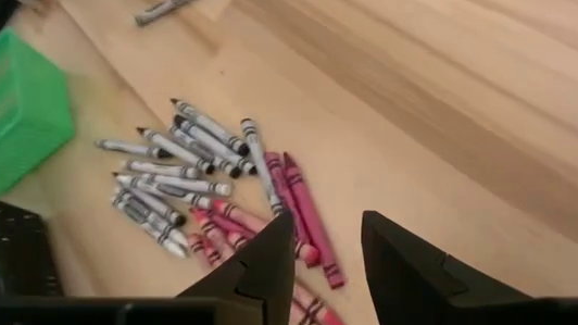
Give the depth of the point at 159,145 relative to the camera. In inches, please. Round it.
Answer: Measured from the camera, the point at 159,145 is 11 inches away.
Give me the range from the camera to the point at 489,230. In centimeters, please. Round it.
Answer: Seen from the camera, the point at 489,230 lies at a depth of 18 centimeters.
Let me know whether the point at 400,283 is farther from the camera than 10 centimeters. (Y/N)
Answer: N
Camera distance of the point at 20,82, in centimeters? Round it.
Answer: The camera is separated from the point at 20,82 by 31 centimeters.
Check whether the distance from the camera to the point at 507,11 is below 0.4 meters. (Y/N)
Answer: Y
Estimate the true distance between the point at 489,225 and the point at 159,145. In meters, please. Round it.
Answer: The estimated distance from the point at 159,145 to the point at 489,225 is 0.24 meters.
